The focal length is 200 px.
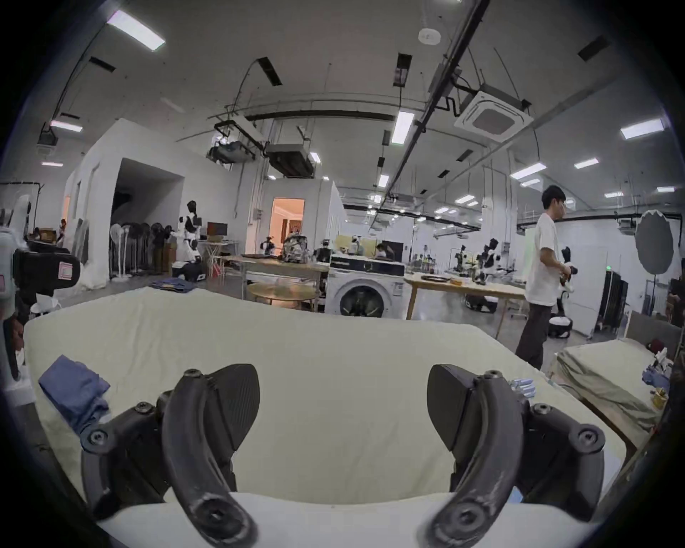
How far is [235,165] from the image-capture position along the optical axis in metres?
5.632

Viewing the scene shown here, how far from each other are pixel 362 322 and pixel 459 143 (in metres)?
7.885

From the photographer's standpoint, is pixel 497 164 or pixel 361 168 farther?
pixel 361 168

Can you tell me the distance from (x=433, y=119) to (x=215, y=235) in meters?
7.354

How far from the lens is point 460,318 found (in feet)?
11.296

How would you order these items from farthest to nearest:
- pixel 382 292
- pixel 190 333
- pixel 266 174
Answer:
1. pixel 266 174
2. pixel 382 292
3. pixel 190 333

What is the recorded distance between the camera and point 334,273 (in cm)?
156.6

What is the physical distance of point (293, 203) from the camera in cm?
671.7

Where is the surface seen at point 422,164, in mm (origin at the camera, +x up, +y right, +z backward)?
(5069, 3694, -8045)

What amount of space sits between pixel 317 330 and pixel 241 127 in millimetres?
4809

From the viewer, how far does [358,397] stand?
450 mm

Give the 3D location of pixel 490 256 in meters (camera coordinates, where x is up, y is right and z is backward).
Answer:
(0.370, 3.104, -3.530)

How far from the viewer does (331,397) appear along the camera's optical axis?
443 millimetres

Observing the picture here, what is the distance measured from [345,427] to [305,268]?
1.389 metres

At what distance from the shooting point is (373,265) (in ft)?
5.042

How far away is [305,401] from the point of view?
415mm

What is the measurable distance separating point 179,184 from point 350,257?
5.244 metres

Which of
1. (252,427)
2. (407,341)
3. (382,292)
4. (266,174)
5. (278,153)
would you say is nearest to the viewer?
(252,427)

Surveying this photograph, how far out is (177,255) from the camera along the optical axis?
3.996m

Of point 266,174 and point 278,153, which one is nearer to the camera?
point 278,153

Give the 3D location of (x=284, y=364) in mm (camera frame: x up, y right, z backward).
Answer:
(-271, -175, -560)

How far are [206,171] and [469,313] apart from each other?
25.322ft
